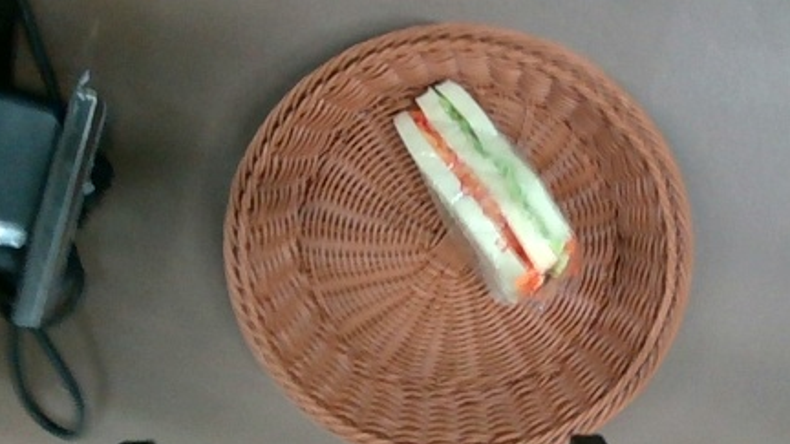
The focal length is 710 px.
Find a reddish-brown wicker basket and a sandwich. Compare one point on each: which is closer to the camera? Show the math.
Reddish-brown wicker basket: pixel (366, 311), depth ≈ 50.2 cm
Sandwich: pixel (491, 194), depth ≈ 39.0 cm
Compare the depths: 39.0 < 50.2
Answer: sandwich
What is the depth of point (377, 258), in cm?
49.0
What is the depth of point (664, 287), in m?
0.454
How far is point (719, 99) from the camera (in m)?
0.474
